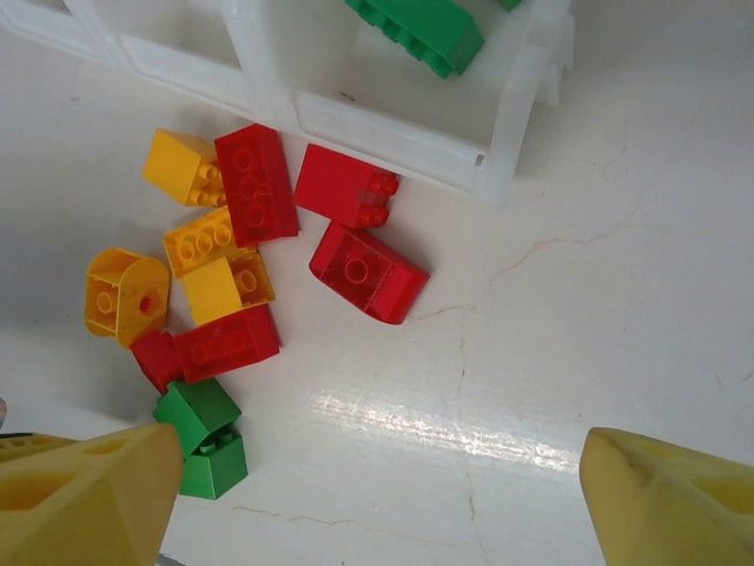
horizontal and vertical fingertip correction for the white translucent plastic tray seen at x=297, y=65:
left by 4 centimeters and up by 7 centimeters
nearer jaws the red sloped lego seen at x=351, y=262 vs the yellow brick seen at x=182, y=162:
the red sloped lego
sideways alignment to the green brick seen at x=200, y=407:
left by 11 centimeters
